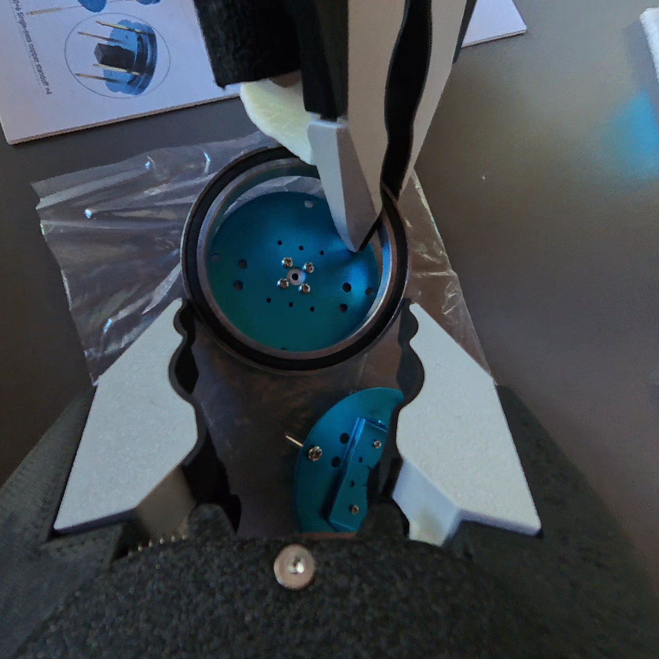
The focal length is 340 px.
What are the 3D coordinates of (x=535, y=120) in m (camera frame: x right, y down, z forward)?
(0.117, -0.121, 0.209)

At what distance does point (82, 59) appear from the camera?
0.491 ft

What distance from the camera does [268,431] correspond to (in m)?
0.145

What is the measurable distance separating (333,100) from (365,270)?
0.078m

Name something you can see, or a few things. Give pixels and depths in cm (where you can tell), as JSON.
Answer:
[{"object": "black strap", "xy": [247, 29], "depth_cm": 9.0}, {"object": "blue perforated disc", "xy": [282, 316], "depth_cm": 15.0}, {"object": "printed instruction sheet", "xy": [30, 64], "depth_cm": 14.4}, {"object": "clear plastic bag", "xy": [117, 237]}]

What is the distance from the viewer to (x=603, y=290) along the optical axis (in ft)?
0.660

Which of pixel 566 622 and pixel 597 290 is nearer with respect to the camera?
pixel 566 622

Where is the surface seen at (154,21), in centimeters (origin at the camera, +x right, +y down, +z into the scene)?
(-8.8, -15.2, 16.2)

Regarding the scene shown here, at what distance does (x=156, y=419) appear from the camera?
0.245 feet

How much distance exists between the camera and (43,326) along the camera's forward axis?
129 mm

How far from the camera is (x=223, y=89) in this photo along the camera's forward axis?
0.164 meters

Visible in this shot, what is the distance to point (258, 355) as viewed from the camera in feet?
0.441

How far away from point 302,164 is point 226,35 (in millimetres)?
57

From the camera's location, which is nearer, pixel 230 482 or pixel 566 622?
pixel 566 622

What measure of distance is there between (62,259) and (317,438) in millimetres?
132

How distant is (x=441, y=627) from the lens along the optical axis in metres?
0.044

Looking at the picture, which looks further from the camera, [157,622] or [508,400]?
[508,400]

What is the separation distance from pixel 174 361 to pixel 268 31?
0.093m
